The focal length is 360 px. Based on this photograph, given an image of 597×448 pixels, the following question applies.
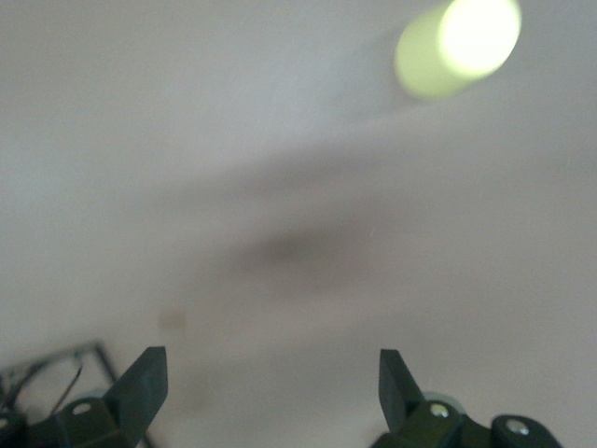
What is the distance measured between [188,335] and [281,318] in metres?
0.105

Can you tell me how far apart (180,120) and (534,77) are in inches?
13.27

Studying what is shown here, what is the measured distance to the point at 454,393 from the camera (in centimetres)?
42.3

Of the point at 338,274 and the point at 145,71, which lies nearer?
the point at 145,71

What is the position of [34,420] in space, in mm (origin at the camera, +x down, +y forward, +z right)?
(231, 425, -316)

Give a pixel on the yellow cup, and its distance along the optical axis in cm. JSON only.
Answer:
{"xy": [457, 48], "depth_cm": 25.4}

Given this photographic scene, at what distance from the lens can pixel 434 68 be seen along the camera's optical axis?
0.287 m

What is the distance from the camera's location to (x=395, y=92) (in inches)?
13.37

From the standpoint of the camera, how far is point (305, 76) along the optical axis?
33.5 centimetres

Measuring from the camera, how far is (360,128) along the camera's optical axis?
13.67 inches

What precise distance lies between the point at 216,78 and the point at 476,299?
0.351 m

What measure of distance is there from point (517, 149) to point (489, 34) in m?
0.143

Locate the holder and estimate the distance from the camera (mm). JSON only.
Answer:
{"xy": [56, 369], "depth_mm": 409}

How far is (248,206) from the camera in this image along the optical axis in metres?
0.365

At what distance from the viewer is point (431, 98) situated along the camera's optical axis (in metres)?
0.341

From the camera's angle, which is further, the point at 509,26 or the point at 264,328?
the point at 264,328

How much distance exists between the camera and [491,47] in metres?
0.254

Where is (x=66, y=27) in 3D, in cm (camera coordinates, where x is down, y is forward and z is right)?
(-17.8, 32.2, -21.1)

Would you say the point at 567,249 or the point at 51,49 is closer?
the point at 51,49
